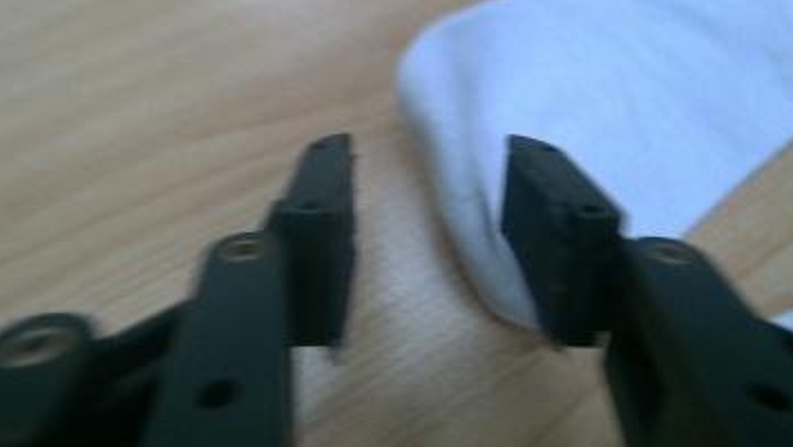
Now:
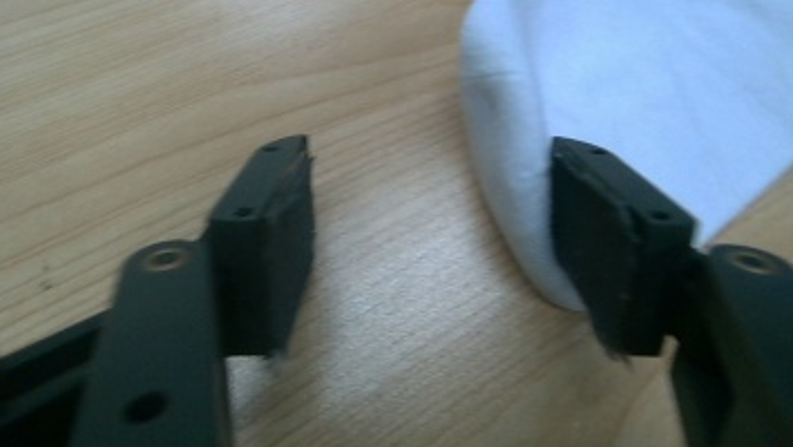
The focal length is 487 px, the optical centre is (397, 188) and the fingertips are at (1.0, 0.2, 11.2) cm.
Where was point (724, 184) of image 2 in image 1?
[670, 206]
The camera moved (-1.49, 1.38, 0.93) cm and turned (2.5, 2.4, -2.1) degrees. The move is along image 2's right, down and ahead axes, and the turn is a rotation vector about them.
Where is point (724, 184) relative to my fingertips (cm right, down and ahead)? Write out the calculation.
Match in image 1: (670, 206)
Lens distortion: small
Corrected for the turn = (670, 206) rotated by (-2.5, -2.4, 2.1) degrees = (643, 236)
Disparity in x = 643 - 724 = -81 px
Pixels from centre = 643 - 397 = 246 px
Depth = (focal length × move right - pixels from centre × move ahead) / disparity = (487 × (-1.49) - 246 × 0.93) / (-81) = (-725.63 - 228.78) / (-81) = -954.41 / (-81) = 11.8 cm
Right of the camera = (x - centre x) × depth / focal length = (724 - 397) × 11.8 / 487 = 7.9 cm
Down from the camera = (y - centre y) × depth / focal length = (184 - 188) × 11.8 / 487 = -0.1 cm
From the fingertips = (right, down, depth) - fingertips = (7.9, -0.1, 11.8) - (1.0, 0.2, 11.2) = (6.9, -0.3, 0.6) cm
Between the fingers? no
